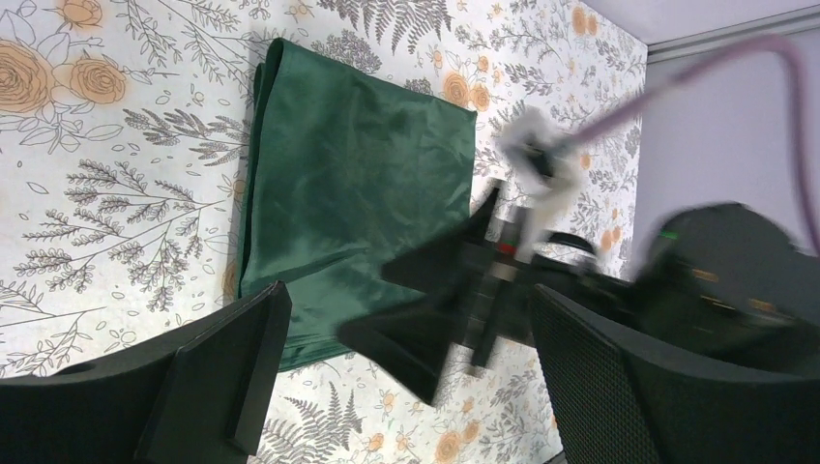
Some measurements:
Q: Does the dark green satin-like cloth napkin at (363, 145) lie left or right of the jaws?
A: left
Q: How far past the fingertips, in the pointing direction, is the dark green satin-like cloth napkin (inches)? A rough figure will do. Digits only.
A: 9
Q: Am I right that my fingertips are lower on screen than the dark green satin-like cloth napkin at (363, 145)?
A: yes
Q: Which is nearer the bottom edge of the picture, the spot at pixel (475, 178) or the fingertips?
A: the fingertips
